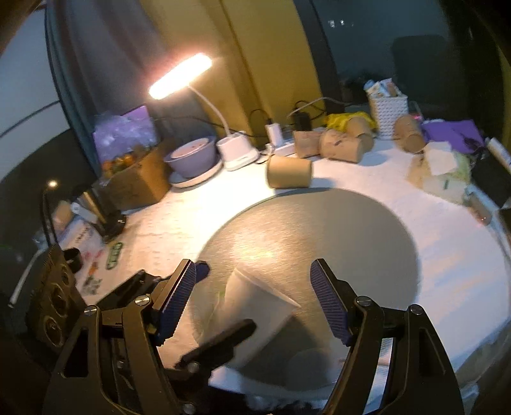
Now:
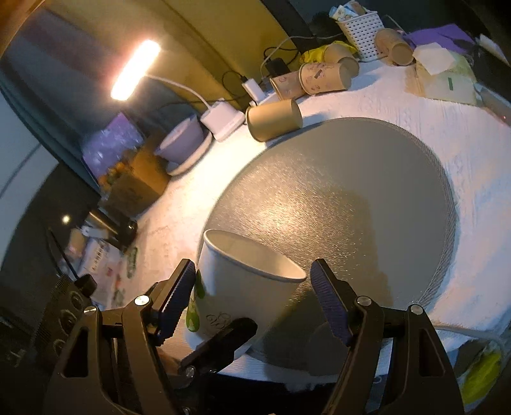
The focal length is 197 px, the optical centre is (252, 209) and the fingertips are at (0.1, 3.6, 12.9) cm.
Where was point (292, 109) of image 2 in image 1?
[307, 170]
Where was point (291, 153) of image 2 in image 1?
[295, 208]
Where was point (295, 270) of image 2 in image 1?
[288, 299]
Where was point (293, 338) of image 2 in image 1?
[272, 358]
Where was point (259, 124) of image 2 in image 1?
[276, 174]
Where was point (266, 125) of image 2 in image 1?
[282, 176]
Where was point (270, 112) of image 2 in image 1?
[289, 166]
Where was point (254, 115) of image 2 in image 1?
[274, 163]
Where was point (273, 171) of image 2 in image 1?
[276, 218]
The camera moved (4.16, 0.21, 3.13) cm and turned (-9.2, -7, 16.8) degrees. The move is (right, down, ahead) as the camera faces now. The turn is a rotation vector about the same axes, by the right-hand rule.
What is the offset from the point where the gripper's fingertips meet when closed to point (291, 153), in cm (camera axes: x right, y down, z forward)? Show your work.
In image 1: (295, 208)
Lens distortion: small
Without the rotation = (295, 208) rotated by (9.2, 7, -16.8) degrees = (315, 159)
Parallax in x = 315 - 291 = 24 px
Pixels from centre = 315 - 252 = 63 px
Depth = (focal length * move right - pixels from centre * move ahead) / parallax = (197 * 4.16 - 63 * 3.13) / 24 = (819.52 - 197.19) / 24 = 622.33 / 24 = 25.9 cm
Right of the camera ~ 5.3 cm
Down from the camera ~ -7.7 cm
From the fingertips = (right, down, depth) - fingertips = (5.3, -7.7, 25.9) - (0.1, 3.6, 12.9) = (5.2, -11.3, 13.0) cm
Between the fingers? no
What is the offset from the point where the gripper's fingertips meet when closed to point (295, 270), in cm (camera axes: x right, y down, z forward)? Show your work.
In image 1: (288, 299)
Lens distortion: too large to triangulate
Depth by eye ~ 13.3 cm
Right of the camera ~ 3.1 cm
Down from the camera ~ 4.3 cm
From the fingertips = (right, down, depth) - fingertips = (3.1, 4.3, 13.3) - (0.1, 3.6, 12.9) = (3.0, 0.7, 0.4) cm
Between the fingers? maybe
